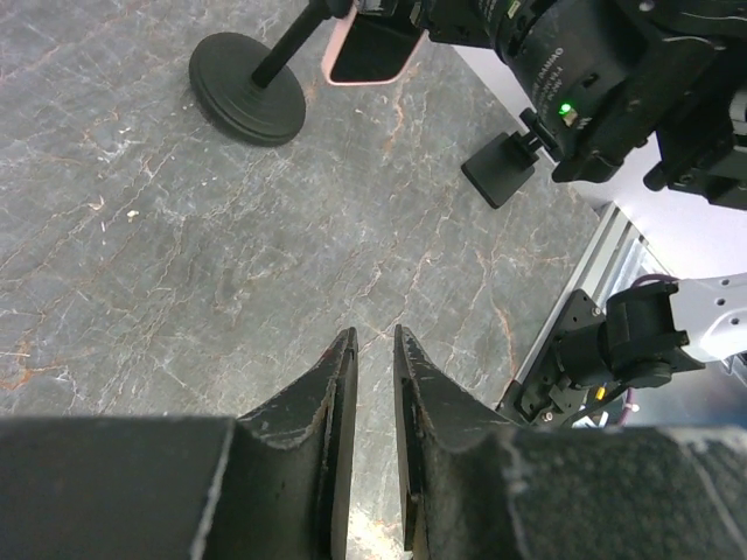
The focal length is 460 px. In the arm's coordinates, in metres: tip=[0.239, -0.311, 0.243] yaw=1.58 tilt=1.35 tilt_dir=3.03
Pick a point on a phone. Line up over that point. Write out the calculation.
Phone: at (371, 49)
Where the gripper would land: (236, 427)
Error right in the image: about 0.030 m
Error up in the image: about 0.235 m
Image right, in the arm's axes = (cos(yaw), sin(yaw)) = (cos(1.58), sin(1.58)) = (-0.009, 1.000)
Image up, in the arm's axes = (-sin(yaw), cos(yaw)) = (-1.000, -0.009)
Move = error right * image right + error up * image up = 0.030 * (-0.009, 1.000) + 0.235 * (-1.000, -0.009) = (-0.235, 0.028) m
Target = tip + move = (0.239, -0.311) + (-0.235, 0.028) = (0.004, -0.283) m
Distance to move = sqrt((-0.235)^2 + 0.028^2) = 0.237 m
Already lined up (within 0.02 m)? 0.237 >= 0.02, so no
